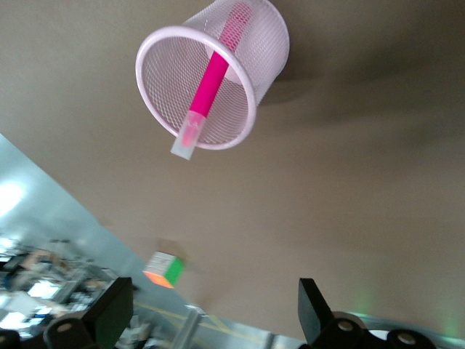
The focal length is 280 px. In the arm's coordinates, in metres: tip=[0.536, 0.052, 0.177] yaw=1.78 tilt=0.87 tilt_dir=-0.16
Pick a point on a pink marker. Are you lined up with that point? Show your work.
Pink marker: at (241, 12)
Spot straight below the gripper: (295, 108)
Gap right in the image ≈ -0.042 m
Gap up in the image ≈ 0.090 m
Image right, in the arm's axes = (cos(yaw), sin(yaw)) = (cos(1.78), sin(1.78)) = (-0.208, 0.978)
Image up, in the arm's axes = (-sin(yaw), cos(yaw)) = (-0.978, -0.208)
Move = gap right · image right + gap up · image up = -0.042 · (-0.208, 0.978) + 0.090 · (-0.978, -0.208) = (-0.079, -0.060) m
New position = tip + move = (0.536, 0.052) + (-0.079, -0.060) = (0.457, -0.008) m
Length of the move = √((-0.079)² + (-0.060)²) = 0.099 m
Lined up (within 0.02 m)? 0.099 ≥ 0.02, so no
